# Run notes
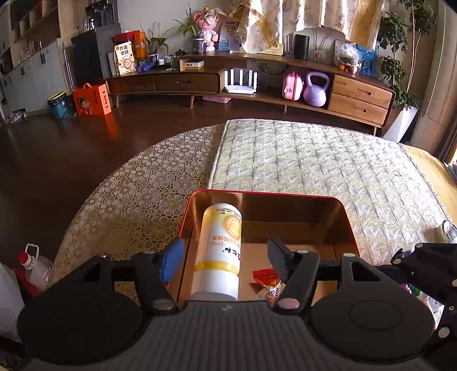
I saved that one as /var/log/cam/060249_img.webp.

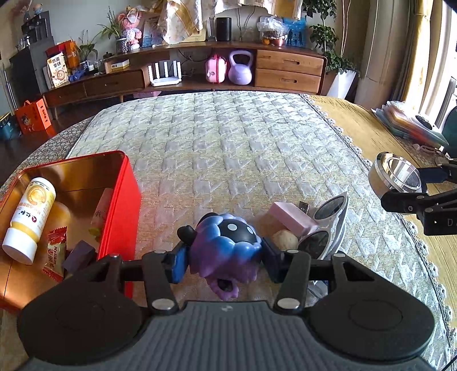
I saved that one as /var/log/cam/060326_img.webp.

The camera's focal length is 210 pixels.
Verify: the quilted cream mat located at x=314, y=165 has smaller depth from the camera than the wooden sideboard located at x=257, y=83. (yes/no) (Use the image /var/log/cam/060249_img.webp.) Yes.
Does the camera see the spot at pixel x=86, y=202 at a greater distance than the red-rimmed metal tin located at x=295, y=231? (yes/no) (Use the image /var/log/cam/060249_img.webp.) Yes.
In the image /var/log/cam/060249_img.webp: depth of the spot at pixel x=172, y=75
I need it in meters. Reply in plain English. The spot at pixel x=172, y=75 appears at a camera distance of 1.516 m.
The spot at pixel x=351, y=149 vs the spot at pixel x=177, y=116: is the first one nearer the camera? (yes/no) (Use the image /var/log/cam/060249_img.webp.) Yes.
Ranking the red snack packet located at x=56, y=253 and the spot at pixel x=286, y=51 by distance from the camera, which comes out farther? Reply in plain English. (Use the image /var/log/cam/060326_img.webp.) Looking at the red snack packet located at x=56, y=253 and the spot at pixel x=286, y=51, the one further back is the spot at pixel x=286, y=51.
